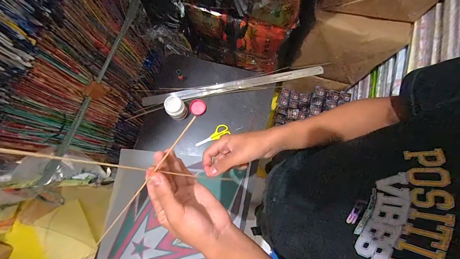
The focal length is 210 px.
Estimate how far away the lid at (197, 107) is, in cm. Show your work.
Edges: (189, 107), (206, 107)
Actual span ≈ 5.8 cm
Span in pixels = 206 - 189 = 17 px
Distance from the camera = focal length · actual span / span in pixels = 210 · 5.8 / 17 = 71.6 cm
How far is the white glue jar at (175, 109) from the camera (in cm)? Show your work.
Edges: (166, 98), (185, 117)
Actual span ≈ 8.5 cm
Span in pixels = √((185 - 166)² + (117 - 98)²) = 27 px
Distance from the camera = focal length · actual span / span in pixels = 210 · 8.5 / 27 = 66.1 cm
